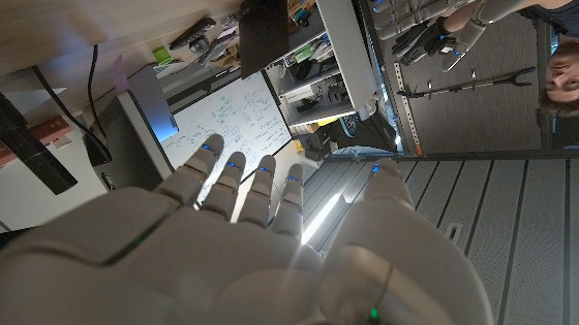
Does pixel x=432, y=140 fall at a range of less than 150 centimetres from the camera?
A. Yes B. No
B
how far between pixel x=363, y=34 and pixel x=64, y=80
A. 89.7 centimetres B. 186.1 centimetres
B
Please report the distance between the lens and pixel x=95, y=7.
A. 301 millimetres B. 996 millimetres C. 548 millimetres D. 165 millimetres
A
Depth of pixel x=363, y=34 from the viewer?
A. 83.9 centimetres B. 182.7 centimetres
B
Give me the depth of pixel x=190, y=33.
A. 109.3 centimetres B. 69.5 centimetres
B
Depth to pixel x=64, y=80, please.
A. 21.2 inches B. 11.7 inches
A
